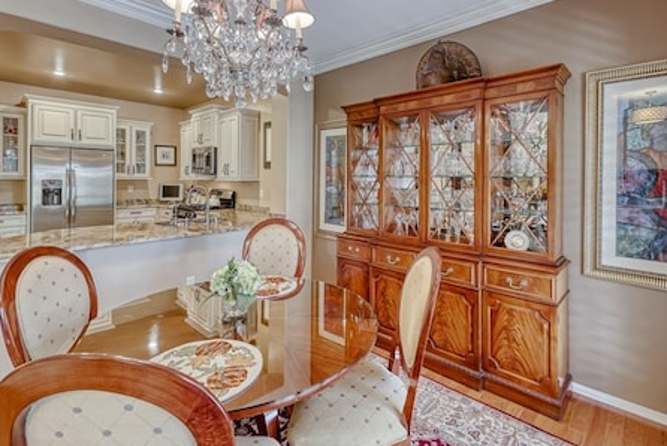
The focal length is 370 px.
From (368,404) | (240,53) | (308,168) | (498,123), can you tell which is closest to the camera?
(368,404)

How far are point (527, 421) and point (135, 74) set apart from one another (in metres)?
5.14

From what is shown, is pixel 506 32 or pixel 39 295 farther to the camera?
pixel 506 32

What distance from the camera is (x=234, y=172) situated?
5.34m

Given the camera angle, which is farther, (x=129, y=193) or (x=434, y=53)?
(x=129, y=193)

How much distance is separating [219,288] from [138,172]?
5.26 meters

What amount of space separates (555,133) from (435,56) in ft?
3.68

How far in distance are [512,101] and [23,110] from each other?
19.7ft

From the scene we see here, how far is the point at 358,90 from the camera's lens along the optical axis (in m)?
3.60

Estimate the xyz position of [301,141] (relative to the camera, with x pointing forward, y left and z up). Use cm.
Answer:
(404, 35, 93)

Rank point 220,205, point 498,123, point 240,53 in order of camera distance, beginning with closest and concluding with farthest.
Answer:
point 240,53
point 498,123
point 220,205

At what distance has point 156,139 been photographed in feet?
21.2

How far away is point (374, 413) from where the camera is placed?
1.55m

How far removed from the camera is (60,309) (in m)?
1.81

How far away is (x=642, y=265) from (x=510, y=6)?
1.89 meters

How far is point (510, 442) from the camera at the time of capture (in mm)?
2090

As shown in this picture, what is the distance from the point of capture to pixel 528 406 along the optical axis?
2.36 meters

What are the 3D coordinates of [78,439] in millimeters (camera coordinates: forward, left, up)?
(809, 510, -427)

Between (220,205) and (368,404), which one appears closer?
(368,404)

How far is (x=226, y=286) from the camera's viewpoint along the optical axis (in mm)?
1815

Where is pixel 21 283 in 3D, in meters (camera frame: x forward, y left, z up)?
(1.65, 1.32, -0.24)

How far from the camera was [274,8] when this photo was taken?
6.08 ft

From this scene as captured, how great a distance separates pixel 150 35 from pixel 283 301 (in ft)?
7.65
